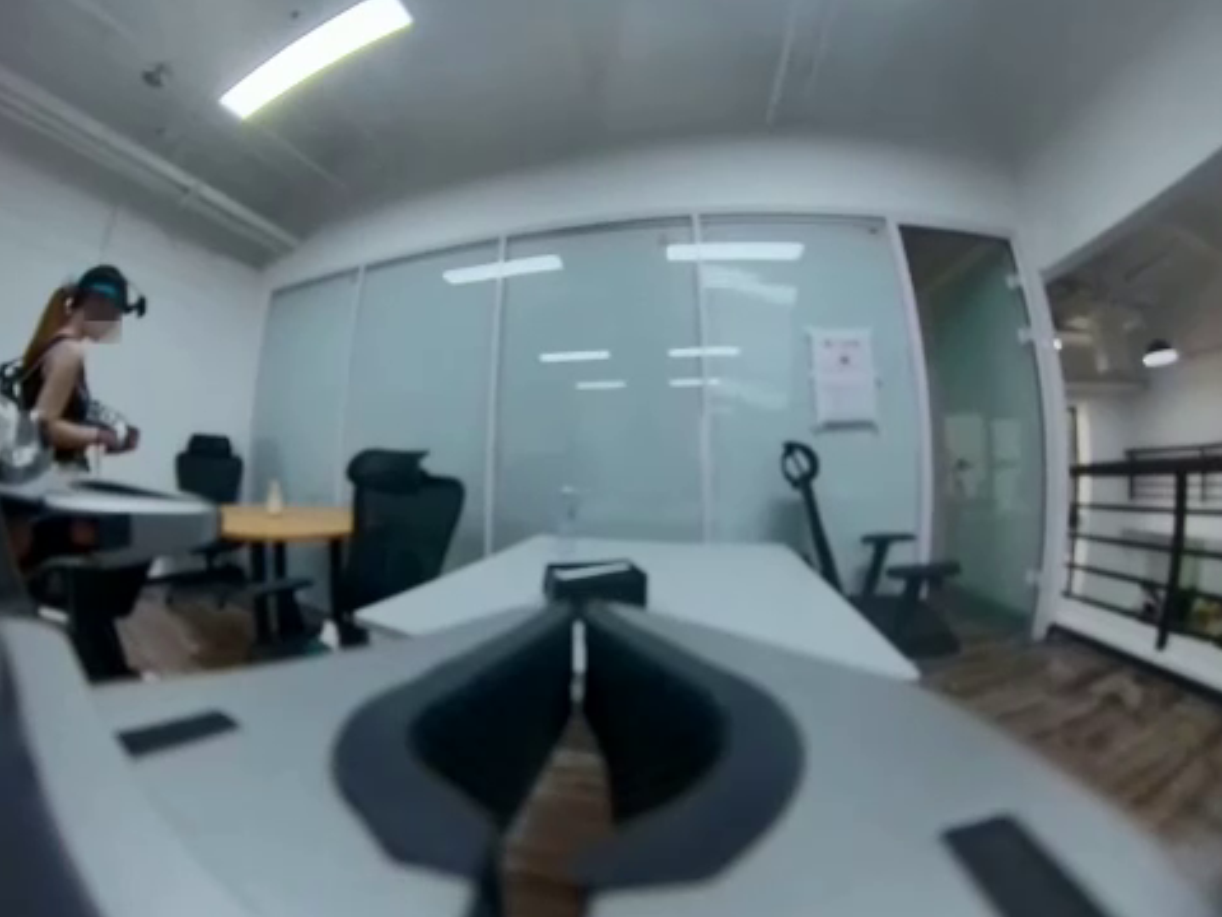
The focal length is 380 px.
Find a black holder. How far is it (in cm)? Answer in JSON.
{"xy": [594, 582], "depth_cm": 74.1}
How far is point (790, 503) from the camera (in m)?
1.61
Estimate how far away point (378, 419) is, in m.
2.19
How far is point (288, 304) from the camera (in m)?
2.57
